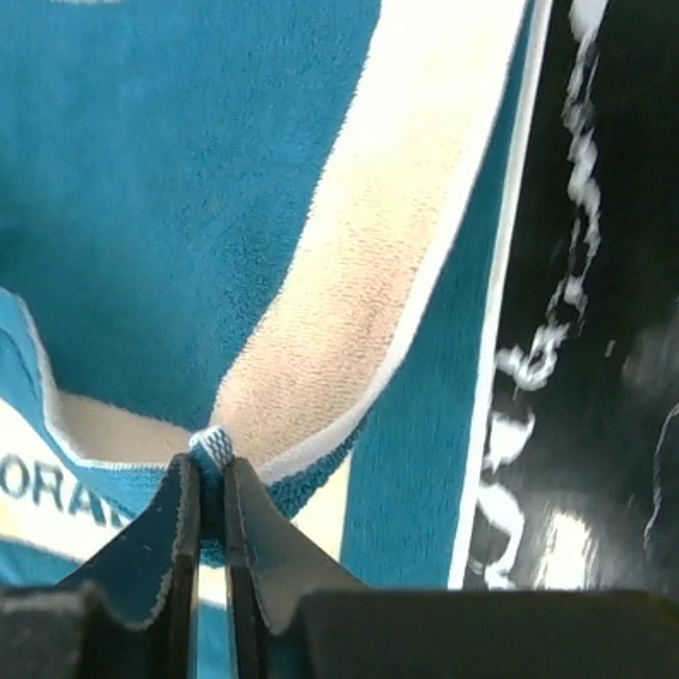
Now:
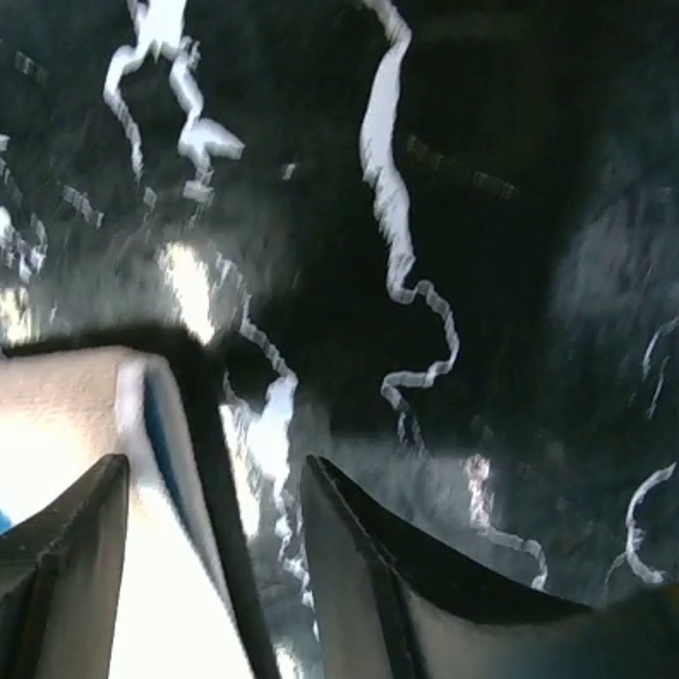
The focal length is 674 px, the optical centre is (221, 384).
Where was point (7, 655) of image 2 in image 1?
on the gripper
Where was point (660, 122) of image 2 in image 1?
out of view
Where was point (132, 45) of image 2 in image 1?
out of view
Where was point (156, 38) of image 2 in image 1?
out of view
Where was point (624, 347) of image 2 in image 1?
out of view
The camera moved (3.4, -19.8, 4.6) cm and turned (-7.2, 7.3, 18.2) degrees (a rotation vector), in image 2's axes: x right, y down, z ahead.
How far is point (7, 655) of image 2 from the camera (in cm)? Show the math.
In image 1: it moves with the camera, so can't triangulate
Depth ~ 6.6 cm
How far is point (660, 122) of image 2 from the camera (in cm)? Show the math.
In image 1: out of view, so can't triangulate
Depth ~ 11.9 cm
